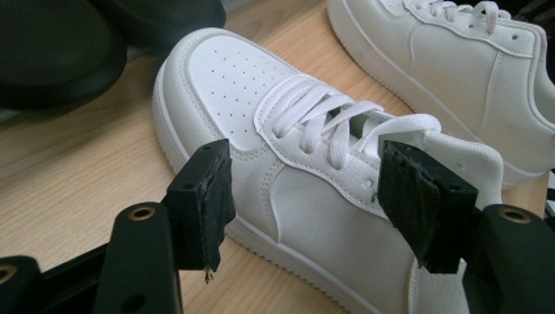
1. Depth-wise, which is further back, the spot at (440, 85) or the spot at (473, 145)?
The spot at (440, 85)
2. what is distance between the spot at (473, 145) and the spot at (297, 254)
10 cm
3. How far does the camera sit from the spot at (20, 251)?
14 cm
